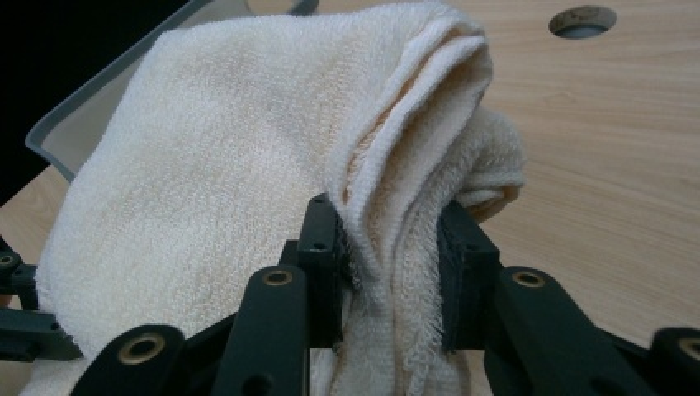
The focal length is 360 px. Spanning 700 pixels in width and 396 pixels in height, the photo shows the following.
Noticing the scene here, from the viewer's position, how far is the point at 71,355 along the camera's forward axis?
135 mm

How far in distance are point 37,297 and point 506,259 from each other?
23.4 centimetres

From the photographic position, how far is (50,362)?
0.454 feet

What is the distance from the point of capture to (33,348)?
13.6 cm

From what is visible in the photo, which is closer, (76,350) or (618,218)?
(76,350)

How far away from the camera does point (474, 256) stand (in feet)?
0.241

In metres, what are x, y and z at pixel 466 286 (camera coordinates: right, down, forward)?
(0.025, 0.018, 0.076)

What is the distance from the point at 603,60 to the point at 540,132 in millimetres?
86

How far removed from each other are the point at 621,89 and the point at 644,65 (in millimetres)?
29

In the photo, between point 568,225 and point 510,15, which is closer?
point 568,225

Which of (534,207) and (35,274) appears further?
(534,207)

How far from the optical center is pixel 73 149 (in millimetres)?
355

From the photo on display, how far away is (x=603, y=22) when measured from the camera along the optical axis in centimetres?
29.6

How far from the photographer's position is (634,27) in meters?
0.280

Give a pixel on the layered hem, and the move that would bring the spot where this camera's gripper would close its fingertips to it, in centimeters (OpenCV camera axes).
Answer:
(413, 165), offset (0.7, -1.6, -2.5)

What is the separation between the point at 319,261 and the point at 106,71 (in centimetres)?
41.1

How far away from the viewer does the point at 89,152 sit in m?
0.365

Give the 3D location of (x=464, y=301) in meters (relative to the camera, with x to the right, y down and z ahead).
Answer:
(0.025, 0.022, 0.077)
